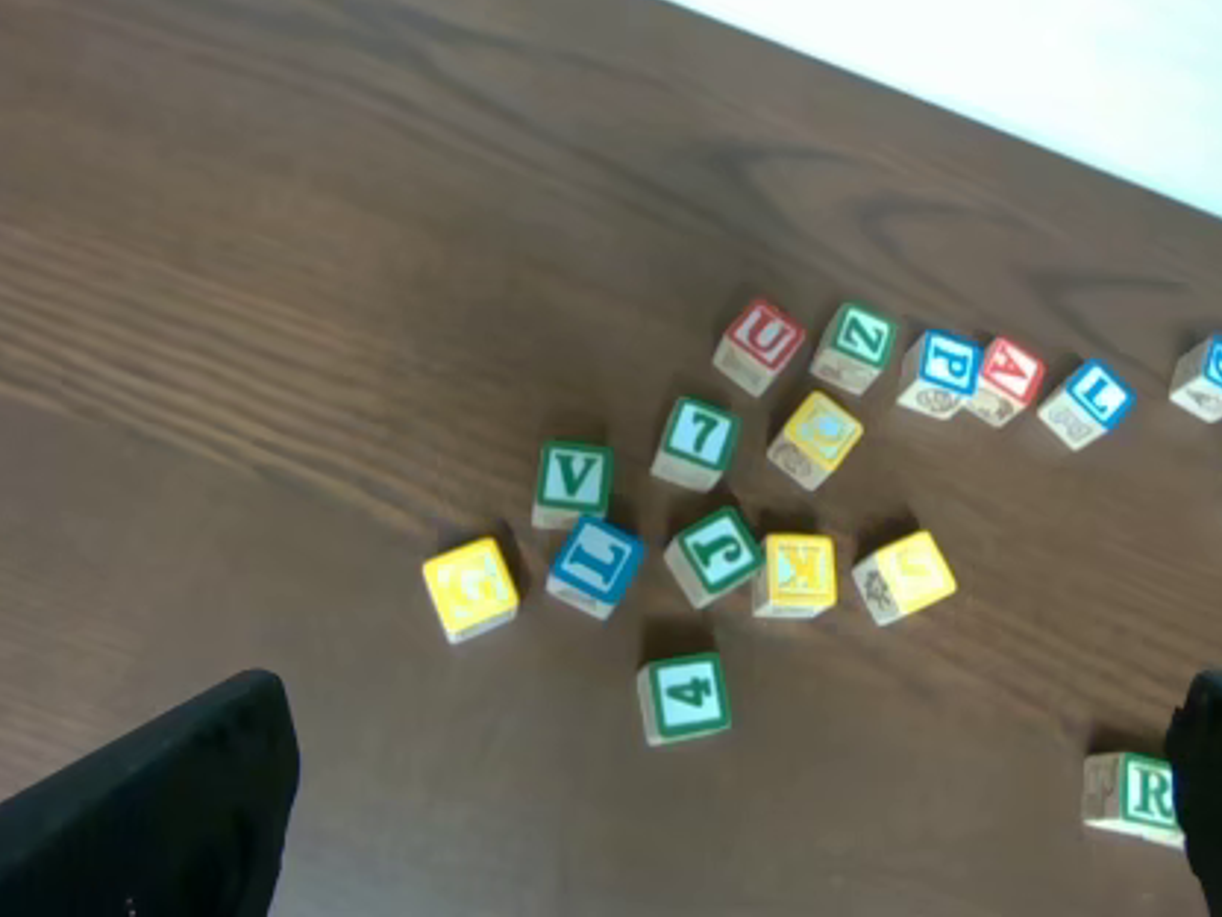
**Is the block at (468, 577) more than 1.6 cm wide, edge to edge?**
yes

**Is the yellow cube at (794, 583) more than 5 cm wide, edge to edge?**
no

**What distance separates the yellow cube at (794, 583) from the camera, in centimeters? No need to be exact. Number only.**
41

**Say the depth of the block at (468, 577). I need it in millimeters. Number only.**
381

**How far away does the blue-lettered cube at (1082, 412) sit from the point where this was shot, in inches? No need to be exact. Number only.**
19

